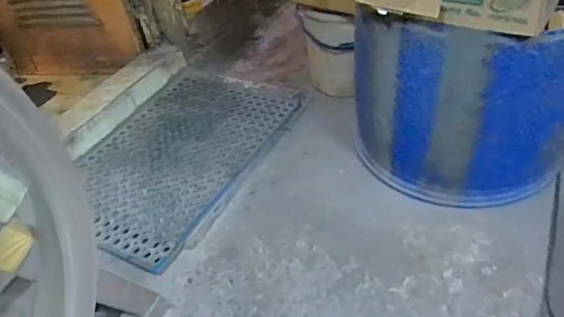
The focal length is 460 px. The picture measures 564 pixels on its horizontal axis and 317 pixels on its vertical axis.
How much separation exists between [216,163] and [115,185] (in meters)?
0.263

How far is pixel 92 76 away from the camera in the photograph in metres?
1.522

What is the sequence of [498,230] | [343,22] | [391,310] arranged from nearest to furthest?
1. [391,310]
2. [498,230]
3. [343,22]

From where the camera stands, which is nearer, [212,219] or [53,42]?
[212,219]

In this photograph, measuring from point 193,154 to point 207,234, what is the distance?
0.886 ft

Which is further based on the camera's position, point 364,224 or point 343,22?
point 343,22

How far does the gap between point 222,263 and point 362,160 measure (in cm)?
43.7

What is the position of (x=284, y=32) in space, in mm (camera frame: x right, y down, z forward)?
(11, -487, 1766)

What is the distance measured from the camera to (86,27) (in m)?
1.520

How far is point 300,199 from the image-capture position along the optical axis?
1.102 meters

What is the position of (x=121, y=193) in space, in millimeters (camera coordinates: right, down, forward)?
(-404, 89, 1153)

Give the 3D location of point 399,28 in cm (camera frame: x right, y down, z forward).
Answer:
(21.9, -24.2, 85.1)

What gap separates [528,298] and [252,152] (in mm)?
712

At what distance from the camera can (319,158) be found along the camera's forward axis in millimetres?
1210

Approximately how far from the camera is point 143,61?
149.1cm

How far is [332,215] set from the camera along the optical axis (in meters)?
1.054

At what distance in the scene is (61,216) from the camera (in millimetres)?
1099

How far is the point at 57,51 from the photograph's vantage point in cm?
159.2

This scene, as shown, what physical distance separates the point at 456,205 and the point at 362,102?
0.320 meters

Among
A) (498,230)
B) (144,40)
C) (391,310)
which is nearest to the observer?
(391,310)

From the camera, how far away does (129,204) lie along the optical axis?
3.696 ft

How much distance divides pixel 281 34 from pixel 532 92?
1.113m

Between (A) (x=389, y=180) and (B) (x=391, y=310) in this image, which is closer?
(B) (x=391, y=310)
